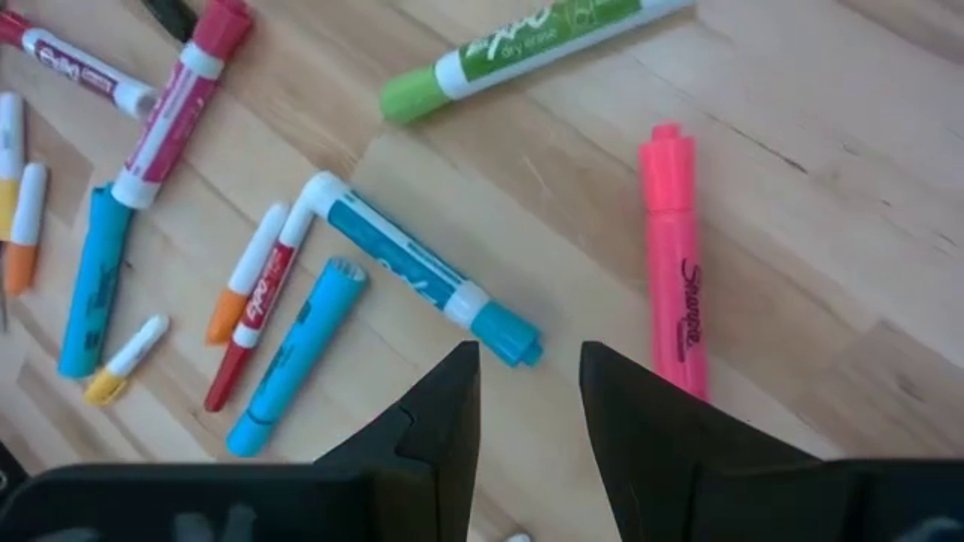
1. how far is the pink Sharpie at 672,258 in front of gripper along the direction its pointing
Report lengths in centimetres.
approx. 6.1 cm
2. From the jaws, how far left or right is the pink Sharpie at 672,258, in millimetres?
right: 53 mm
